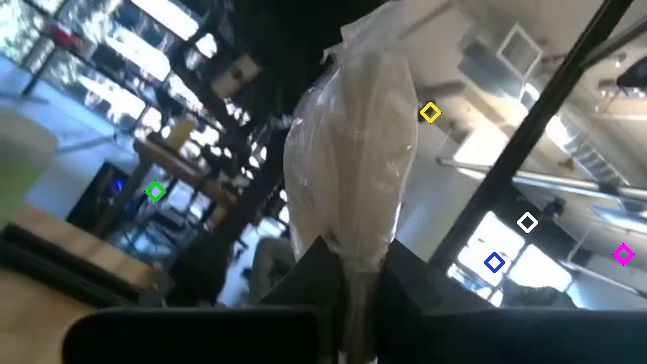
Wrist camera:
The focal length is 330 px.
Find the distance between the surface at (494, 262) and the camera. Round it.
4.7m

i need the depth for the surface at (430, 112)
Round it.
4.7m

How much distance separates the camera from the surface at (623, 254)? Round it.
4.2m

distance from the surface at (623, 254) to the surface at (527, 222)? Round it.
1.1m

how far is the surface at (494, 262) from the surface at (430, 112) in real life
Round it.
2.3m

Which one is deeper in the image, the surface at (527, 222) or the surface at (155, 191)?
the surface at (527, 222)

